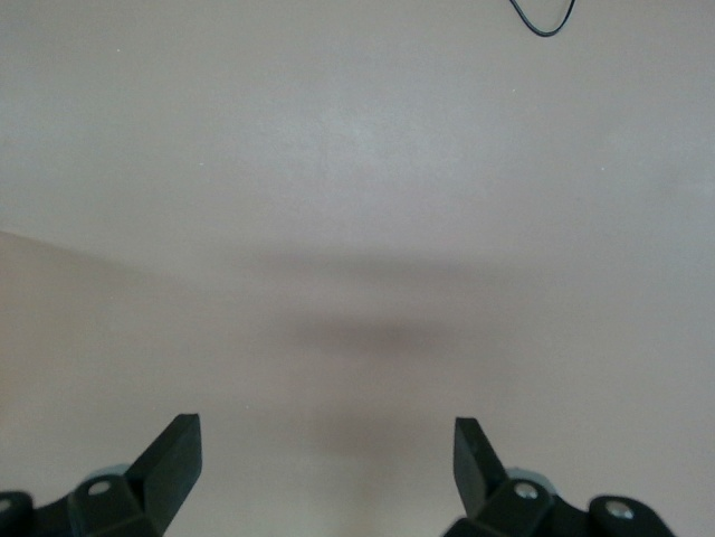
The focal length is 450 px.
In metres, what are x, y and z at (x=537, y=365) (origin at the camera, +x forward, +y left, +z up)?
(0.597, -0.233, -0.134)

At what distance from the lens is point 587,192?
55.8 centimetres

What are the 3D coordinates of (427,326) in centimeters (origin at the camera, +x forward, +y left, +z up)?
(58.9, -8.3, -8.1)

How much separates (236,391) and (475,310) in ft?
1.106

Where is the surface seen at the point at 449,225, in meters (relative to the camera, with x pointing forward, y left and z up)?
(0.564, -0.108, 0.051)

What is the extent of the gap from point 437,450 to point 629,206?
41.4 centimetres

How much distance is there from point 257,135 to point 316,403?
0.356m

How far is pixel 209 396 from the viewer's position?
0.598 metres

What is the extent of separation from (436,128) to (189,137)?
0.988 ft

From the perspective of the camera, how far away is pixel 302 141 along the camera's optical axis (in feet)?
1.782

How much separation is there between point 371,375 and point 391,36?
1.398 ft

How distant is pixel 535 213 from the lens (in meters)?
0.562

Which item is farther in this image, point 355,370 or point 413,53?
point 355,370

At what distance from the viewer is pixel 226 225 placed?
1.835 ft

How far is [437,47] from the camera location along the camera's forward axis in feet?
1.740

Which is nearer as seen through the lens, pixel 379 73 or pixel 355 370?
pixel 379 73

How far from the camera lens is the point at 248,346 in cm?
58.9

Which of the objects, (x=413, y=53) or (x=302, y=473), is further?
(x=302, y=473)

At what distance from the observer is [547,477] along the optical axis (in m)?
0.709

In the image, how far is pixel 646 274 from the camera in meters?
0.577

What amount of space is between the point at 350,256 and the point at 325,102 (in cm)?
19.1
